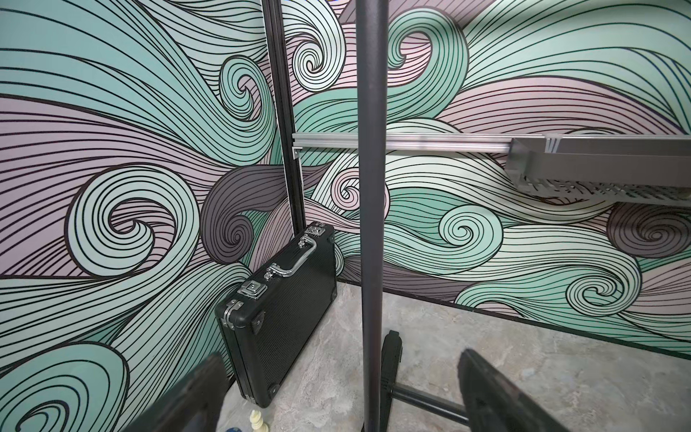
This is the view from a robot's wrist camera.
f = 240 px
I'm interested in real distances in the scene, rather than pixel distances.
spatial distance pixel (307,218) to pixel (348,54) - 40.8 centimetres.
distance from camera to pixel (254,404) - 44.3 centimetres.
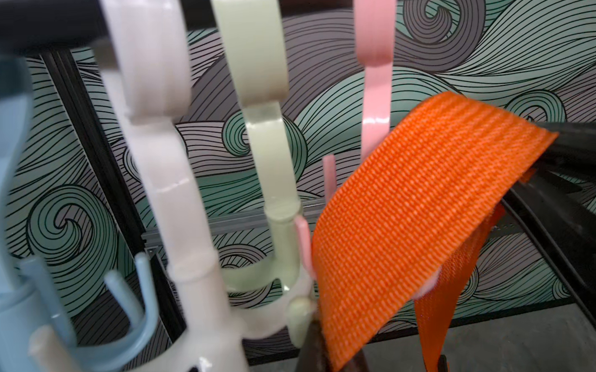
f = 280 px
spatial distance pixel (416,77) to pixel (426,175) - 54.7 centimetres.
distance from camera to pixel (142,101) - 6.6 centimetres.
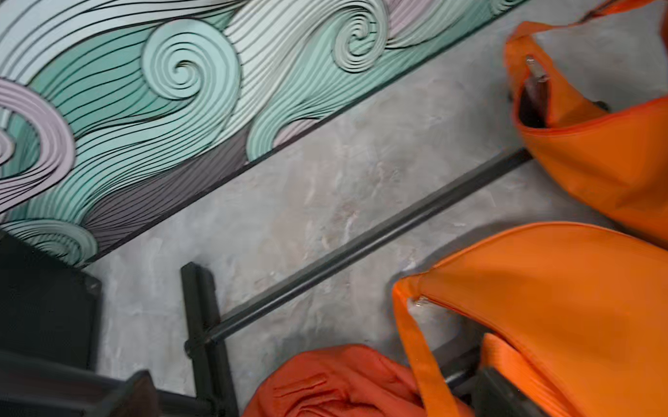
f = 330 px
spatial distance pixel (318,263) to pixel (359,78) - 35.6 centimetres.
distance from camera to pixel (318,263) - 46.1 centimetres.
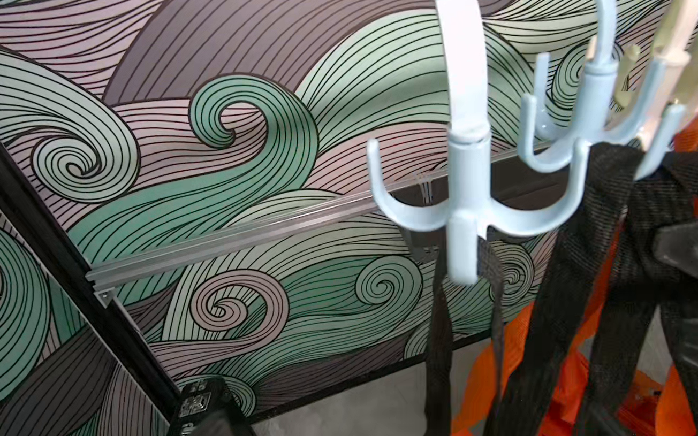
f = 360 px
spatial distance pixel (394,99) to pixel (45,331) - 57.3 centimetres.
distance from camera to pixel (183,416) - 56.4 centimetres.
